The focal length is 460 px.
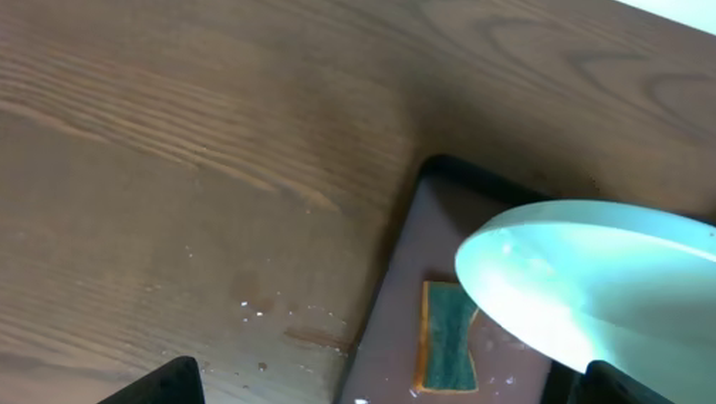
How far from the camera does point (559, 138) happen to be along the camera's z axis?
0.483m

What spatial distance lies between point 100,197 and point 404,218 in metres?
0.275

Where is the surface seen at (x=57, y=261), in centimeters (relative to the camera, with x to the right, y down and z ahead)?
(-25.6, 5.1, 41.0)

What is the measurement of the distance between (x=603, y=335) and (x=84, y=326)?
0.399m

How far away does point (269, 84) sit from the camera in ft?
1.552

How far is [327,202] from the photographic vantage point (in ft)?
1.455

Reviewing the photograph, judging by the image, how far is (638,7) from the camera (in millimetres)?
540

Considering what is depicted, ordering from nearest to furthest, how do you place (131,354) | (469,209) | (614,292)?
(614,292)
(131,354)
(469,209)

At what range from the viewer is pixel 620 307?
24.4 centimetres

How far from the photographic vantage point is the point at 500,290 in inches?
10.48

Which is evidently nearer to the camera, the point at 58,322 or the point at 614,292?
the point at 614,292

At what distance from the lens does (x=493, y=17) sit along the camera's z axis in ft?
1.704

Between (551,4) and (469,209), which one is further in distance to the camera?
(551,4)

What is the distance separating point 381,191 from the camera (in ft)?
1.479

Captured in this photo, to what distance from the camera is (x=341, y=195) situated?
1.464 ft

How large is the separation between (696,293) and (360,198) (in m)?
0.292

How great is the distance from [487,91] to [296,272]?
10.88 inches

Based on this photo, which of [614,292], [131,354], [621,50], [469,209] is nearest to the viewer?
[614,292]

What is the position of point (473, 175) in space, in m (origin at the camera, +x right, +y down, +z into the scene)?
(0.114, -0.026, 0.448)

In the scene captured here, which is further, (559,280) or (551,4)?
(551,4)

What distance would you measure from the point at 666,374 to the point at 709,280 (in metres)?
0.089

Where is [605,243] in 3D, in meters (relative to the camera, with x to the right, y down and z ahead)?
(0.116, 0.019, 0.206)

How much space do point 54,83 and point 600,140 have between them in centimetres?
55.1
